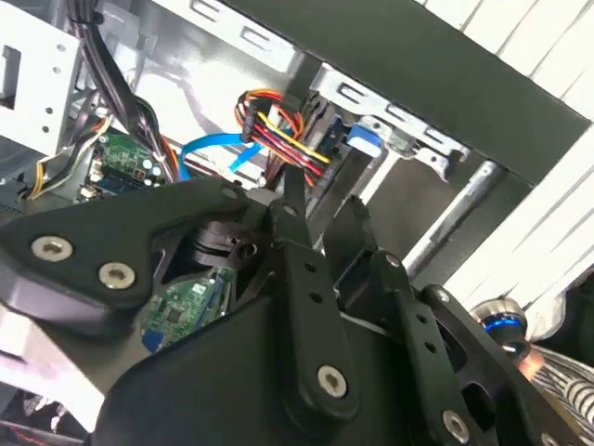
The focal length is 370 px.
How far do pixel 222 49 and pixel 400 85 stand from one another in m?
0.202

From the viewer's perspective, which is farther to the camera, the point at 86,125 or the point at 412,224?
the point at 86,125

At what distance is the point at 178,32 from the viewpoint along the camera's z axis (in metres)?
0.299

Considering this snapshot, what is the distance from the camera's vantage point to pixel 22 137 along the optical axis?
17.8cm

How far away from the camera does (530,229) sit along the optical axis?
0.400m

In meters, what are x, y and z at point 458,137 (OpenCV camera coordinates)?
(0.074, -0.039, 0.168)

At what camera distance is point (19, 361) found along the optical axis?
0.068m

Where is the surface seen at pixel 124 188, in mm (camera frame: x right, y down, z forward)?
(-155, -30, 335)

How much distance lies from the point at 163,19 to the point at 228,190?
0.253 meters

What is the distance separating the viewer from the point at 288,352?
0.067 m

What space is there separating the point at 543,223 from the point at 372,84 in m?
0.342

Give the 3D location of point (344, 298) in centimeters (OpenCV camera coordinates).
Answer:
(1.6, 2.5, 11.9)

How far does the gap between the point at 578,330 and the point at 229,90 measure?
786 mm

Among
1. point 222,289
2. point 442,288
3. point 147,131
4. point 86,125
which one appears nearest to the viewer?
point 442,288

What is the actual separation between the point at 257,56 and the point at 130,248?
11.2cm

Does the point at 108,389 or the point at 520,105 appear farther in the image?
the point at 520,105

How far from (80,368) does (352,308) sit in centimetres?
7.5

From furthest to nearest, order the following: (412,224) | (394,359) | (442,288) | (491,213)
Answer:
(412,224) → (491,213) → (442,288) → (394,359)

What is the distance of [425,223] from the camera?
8.39 inches

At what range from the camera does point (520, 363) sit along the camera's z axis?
0.438m

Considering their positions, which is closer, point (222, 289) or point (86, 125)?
point (86, 125)

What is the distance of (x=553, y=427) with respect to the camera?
80 mm

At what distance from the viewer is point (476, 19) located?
0.300m
